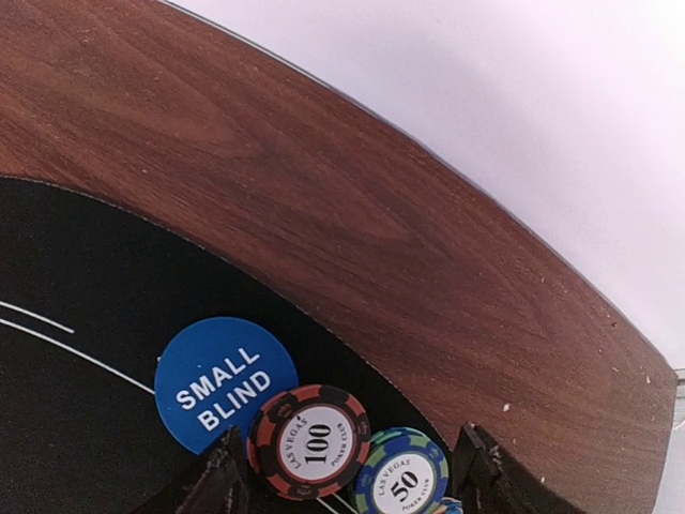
Is the separation between the blue small-blind disc @ 225,381 and the camera under 9 inches? Answer in JSON.
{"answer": true}
how much farther is the brown table @ 353,203 compared to the black mat @ 86,278
Answer in inches. Answer in JSON.
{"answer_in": 2.0}
Can you see whether pixel 620,260 or pixel 108,278 is farther from the camera? Answer in JSON.
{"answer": "pixel 620,260"}
From where the camera sits, does pixel 636,455 lie nearer than pixel 84,441? Answer in JSON.
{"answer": false}
Does pixel 573,482 sit beyond the 5 inches mark from the camera? Answer in JSON.
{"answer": true}
